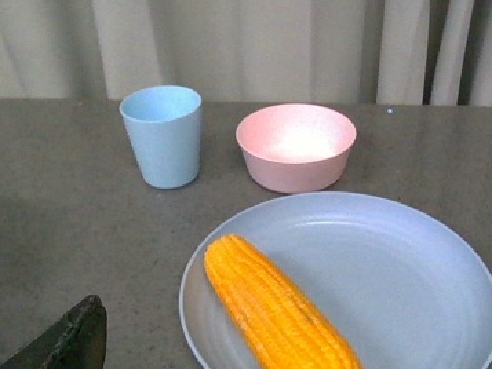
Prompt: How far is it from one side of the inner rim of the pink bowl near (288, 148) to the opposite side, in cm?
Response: About 11cm.

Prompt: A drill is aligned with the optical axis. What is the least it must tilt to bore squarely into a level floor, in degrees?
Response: About 56°.

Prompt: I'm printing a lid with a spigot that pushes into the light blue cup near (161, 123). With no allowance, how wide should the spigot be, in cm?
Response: About 7cm.

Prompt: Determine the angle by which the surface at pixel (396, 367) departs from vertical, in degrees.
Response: About 90°.

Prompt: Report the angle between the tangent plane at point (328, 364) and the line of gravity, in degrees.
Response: About 77°.

